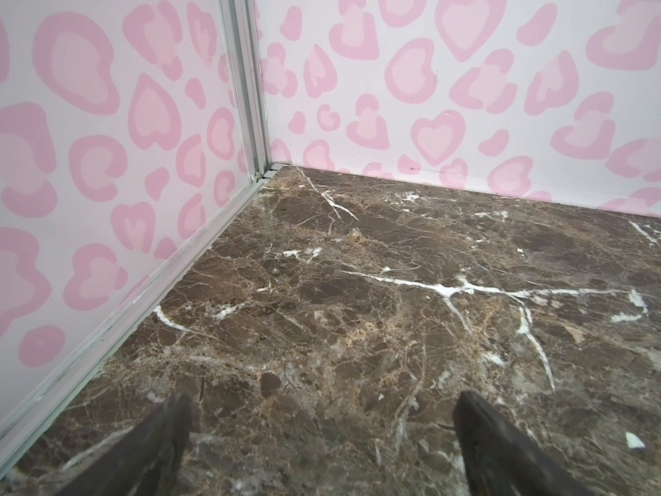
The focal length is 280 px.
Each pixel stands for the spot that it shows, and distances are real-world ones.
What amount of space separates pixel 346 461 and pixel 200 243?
10.93 inches

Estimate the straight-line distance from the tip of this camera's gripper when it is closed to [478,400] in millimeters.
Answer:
50

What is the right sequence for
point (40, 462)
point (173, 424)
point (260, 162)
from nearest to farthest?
point (173, 424) → point (40, 462) → point (260, 162)

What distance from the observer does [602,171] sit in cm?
38.2

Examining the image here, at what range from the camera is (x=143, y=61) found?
0.28 metres

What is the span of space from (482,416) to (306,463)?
0.13 m

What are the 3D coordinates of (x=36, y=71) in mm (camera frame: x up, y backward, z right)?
(128, -206, -227)

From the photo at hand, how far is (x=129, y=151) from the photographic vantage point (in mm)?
286

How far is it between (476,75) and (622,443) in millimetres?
370

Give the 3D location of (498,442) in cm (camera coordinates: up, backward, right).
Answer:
(-4.8, -7.4, 4.4)

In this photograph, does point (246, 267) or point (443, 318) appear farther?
point (246, 267)

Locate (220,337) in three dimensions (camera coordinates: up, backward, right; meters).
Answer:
(-0.070, -0.230, -0.092)

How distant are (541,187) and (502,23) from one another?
20.9 centimetres

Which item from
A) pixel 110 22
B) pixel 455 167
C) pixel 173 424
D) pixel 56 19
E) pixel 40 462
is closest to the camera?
pixel 173 424

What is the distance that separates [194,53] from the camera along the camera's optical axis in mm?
343

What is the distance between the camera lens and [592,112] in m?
0.35

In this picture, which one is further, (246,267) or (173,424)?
(246,267)

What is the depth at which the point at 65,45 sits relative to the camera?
220 millimetres

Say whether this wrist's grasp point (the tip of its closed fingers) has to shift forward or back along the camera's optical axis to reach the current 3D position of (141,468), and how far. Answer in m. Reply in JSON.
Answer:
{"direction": "back", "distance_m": 0.026}

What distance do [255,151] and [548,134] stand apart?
43.4 cm

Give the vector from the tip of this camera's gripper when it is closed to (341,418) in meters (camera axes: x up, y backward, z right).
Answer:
(-0.056, -0.093, 0.011)

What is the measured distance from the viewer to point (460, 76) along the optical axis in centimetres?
36.8

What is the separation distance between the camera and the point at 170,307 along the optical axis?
0.824 feet

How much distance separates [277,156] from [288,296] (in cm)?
32.1

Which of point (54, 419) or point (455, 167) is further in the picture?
point (455, 167)

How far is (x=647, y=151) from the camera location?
0.36 metres

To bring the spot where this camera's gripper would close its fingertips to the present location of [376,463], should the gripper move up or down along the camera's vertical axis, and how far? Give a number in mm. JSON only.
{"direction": "down", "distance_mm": 72}
